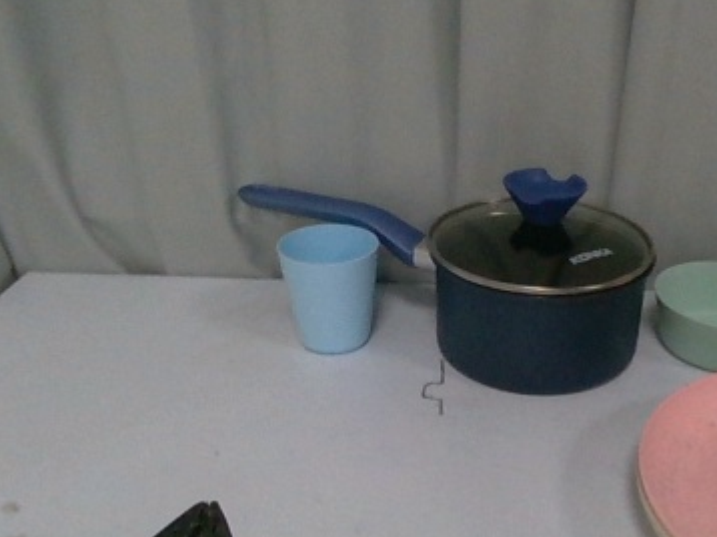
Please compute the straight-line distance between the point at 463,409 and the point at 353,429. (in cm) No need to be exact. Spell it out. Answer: eight centimetres
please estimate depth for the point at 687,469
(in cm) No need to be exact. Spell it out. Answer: forty-six centimetres
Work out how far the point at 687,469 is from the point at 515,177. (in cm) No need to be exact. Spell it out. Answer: twenty-four centimetres
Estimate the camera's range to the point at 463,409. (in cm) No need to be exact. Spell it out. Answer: fifty-five centimetres
